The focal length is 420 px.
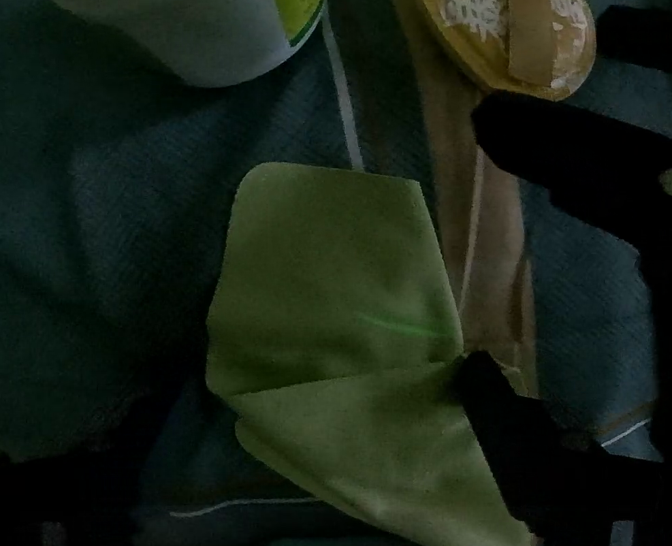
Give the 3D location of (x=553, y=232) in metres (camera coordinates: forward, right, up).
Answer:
(0.100, 0.058, 0.010)

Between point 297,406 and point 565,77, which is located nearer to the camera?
point 565,77

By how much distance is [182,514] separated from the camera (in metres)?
0.11

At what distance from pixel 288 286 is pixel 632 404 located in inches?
4.62

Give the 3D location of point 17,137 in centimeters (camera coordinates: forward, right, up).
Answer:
(9.0, -9.2, 3.7)

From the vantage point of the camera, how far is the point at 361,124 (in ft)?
0.31

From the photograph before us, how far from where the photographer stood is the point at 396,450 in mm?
105

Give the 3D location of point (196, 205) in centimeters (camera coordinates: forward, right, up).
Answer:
(9.6, -3.4, 1.6)

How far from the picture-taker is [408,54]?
9.2cm

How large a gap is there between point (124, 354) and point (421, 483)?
0.09 meters

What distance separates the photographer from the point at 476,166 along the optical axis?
0.10 metres

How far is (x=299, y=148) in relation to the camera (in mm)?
96

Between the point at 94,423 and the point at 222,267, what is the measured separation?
64 millimetres

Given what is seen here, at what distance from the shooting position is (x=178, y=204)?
0.10 meters

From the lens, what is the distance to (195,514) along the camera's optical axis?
4.33 inches

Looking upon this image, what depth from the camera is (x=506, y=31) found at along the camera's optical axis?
0.257ft

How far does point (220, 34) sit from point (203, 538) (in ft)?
0.46

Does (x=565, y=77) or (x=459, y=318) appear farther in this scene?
(x=459, y=318)

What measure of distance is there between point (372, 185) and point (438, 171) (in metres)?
0.02
